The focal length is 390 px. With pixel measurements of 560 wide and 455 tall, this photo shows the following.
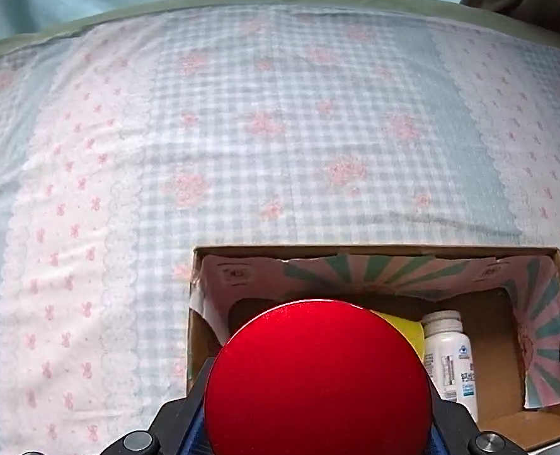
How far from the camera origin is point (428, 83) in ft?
1.63

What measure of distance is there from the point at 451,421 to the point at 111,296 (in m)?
0.35

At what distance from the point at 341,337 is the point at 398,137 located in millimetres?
406

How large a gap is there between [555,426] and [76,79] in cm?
71.2

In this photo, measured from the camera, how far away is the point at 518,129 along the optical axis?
0.47 metres

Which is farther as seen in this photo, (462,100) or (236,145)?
(462,100)

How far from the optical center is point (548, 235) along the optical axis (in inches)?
15.54

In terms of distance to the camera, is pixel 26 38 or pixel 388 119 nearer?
pixel 388 119

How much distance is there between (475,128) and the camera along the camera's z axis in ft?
1.52

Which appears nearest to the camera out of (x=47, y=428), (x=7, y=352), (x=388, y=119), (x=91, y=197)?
(x=47, y=428)

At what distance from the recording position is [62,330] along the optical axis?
1.102ft

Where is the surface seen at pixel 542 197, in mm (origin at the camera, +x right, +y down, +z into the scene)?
(337, -47, 418)

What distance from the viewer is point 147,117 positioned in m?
0.46

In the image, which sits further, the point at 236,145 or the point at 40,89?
the point at 40,89

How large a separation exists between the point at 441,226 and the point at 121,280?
0.34 metres

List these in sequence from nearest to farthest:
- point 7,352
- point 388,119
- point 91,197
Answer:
1. point 7,352
2. point 91,197
3. point 388,119

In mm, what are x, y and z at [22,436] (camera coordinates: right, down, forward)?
(-268, 198, 284)

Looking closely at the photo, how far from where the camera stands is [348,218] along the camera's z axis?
1.298 ft

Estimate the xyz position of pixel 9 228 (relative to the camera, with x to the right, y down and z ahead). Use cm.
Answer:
(-33.0, -0.9, 38.7)

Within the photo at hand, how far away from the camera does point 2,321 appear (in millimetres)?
337

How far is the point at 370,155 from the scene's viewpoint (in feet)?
1.42

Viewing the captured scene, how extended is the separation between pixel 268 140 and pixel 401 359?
381mm

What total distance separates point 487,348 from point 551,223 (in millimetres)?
200
